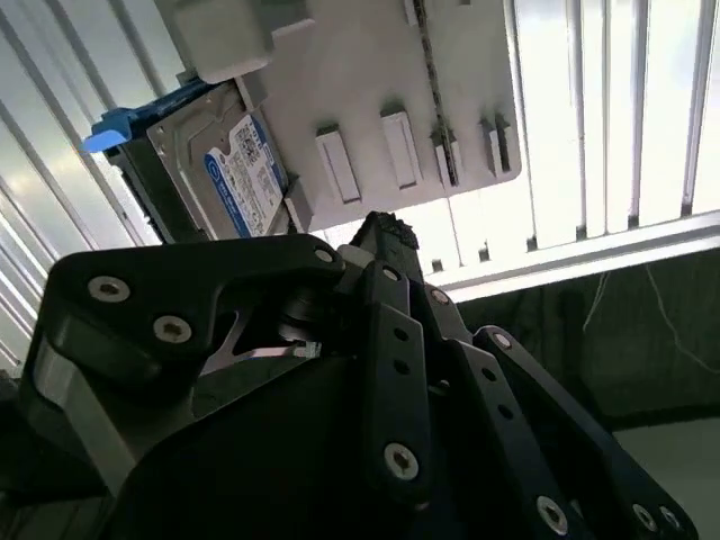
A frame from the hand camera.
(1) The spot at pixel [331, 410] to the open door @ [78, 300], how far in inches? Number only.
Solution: open door not visible
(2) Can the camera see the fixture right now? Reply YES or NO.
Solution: YES
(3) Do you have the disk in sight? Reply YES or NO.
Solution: YES
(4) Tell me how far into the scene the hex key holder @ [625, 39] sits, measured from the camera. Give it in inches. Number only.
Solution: not in frame
